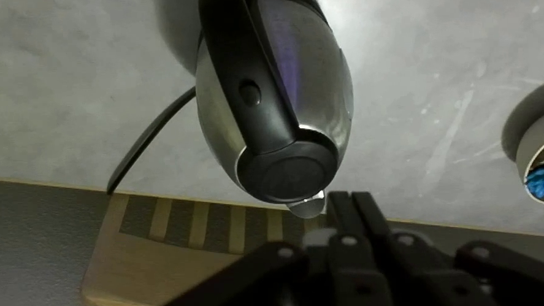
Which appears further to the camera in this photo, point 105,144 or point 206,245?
point 206,245

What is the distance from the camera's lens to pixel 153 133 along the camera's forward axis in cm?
59.5

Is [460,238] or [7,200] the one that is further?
[460,238]

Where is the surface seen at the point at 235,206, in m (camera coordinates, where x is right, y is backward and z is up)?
(-0.061, -0.742, -0.089)

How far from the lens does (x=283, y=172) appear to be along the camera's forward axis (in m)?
0.36

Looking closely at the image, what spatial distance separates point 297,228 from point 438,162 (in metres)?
0.25

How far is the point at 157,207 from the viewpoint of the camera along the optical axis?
2.270ft

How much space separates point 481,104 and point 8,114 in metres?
0.61

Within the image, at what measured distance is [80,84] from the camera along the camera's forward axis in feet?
1.80

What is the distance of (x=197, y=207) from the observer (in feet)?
2.36

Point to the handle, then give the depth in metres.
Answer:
(228, 28), 0.311 metres

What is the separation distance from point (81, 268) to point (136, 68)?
360 millimetres

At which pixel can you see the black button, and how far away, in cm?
[250, 92], 31.7 cm

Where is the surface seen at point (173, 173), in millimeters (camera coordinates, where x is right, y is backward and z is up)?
(-142, -645, -30)

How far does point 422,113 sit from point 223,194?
306 mm

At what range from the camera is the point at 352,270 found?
106 mm

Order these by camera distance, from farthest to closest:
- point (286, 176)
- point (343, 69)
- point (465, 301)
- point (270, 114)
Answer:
1. point (343, 69)
2. point (286, 176)
3. point (270, 114)
4. point (465, 301)

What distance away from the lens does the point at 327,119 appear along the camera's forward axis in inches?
14.17

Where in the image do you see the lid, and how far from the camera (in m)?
(289, 173), 0.359 m

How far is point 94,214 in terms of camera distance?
0.75m
